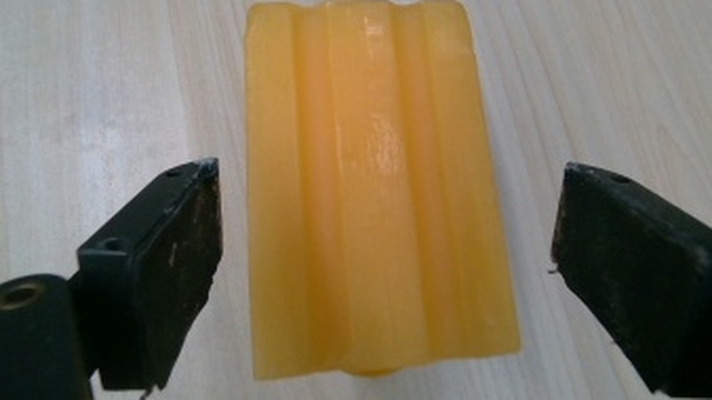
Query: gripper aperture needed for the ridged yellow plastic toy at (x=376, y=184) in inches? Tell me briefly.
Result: About 3 in, judging by the image.
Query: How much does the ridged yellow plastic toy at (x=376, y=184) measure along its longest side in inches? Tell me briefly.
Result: Maybe 4 in.
